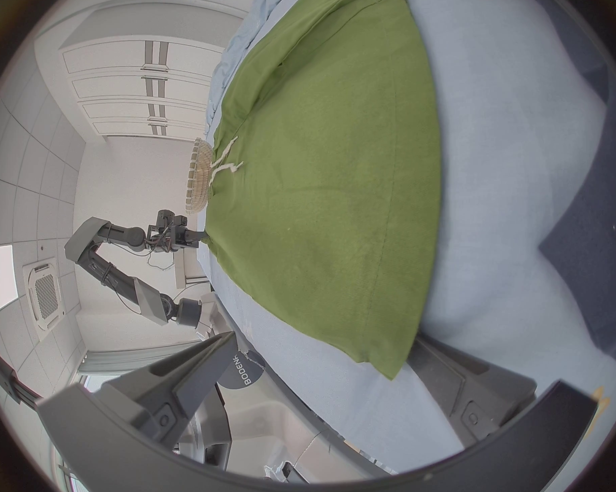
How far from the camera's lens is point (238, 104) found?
7.73 inches

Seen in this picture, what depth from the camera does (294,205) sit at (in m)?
0.133

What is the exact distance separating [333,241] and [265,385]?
0.718 ft

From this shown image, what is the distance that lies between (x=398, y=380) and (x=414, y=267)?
65mm

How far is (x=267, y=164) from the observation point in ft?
0.568

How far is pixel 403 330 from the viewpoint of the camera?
0.211 ft

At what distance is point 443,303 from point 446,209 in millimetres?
39

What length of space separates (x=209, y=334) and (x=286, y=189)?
45.5cm

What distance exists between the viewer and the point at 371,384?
0.085 metres

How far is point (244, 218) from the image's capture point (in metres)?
0.205

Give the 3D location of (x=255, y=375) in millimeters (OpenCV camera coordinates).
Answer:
(-75, 183, 206)

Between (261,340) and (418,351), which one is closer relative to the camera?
(418,351)

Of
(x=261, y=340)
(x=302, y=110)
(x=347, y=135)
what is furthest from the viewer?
(x=261, y=340)

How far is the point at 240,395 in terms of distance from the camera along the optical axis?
17.3cm

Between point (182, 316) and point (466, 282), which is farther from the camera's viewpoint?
point (182, 316)

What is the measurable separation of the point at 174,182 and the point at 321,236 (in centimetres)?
303.6

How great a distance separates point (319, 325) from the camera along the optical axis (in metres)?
0.097

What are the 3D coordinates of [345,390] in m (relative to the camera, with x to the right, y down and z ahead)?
(0.026, 0.104, 0.101)

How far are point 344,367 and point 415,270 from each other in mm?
85

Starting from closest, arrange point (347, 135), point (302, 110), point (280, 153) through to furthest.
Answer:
1. point (347, 135)
2. point (302, 110)
3. point (280, 153)

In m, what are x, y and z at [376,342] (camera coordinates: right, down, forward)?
(0.033, 0.046, 0.074)

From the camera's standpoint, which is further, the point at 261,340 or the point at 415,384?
the point at 261,340

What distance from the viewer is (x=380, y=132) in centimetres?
7.4
